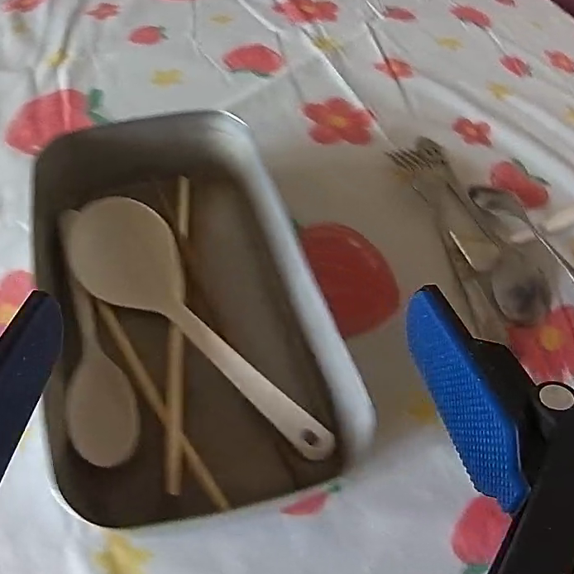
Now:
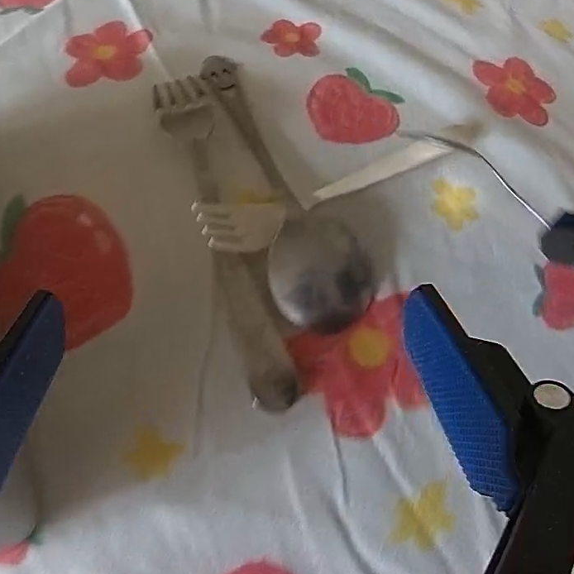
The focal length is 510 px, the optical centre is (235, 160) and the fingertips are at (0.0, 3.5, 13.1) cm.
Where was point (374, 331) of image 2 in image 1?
[552, 328]
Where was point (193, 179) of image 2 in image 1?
[432, 222]
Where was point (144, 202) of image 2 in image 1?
[398, 234]
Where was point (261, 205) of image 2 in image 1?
[478, 243]
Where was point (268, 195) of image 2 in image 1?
[481, 237]
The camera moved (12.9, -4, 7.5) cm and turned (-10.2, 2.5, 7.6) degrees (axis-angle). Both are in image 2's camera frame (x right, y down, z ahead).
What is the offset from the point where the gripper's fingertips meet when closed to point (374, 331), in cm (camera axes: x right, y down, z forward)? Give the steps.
Same point in image 1: (552, 328)
Lens distortion: too large to triangulate
Estimated depth ≈ 19.2 cm
Right of the camera ≈ 5.6 cm
Down from the camera ≈ 6.9 cm
Offset = (right, down, depth) - fingertips = (5.6, 6.9, 19.2) - (0.0, 3.5, 13.1) = (5.6, 3.4, 6.1) cm
Between the fingers? no
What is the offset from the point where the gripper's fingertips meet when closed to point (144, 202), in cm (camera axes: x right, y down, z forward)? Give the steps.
Same point in image 1: (398, 234)
Lens distortion: small
Without the rotation = (398, 234) rotated by (10.2, -2.5, -7.6) degrees = (375, 122)
Disparity in x = 375 - 144 = 231 px
Pixels from centre = 375 - 235 = 140 px
Depth = (focal length · move right - pixels from centre · move ahead) / disparity = (510 · 12.9 - 140 · 7.5) / 231 = (6579 - 1050) / 231 = 5529 / 231 = 23.9 cm
Right of the camera = (x - centre x) · depth / focal length = (144 - 235) · 23.9 / 510 = -4.3 cm
Down from the camera = (y - centre y) · depth / focal length = (202 - 160) · 23.9 / 510 = 2.0 cm
Offset = (right, down, depth) - fingertips = (-4.3, 2.0, 23.9) - (0.0, 3.5, 13.1) = (-4.3, -1.5, 10.8) cm
Between the fingers? no
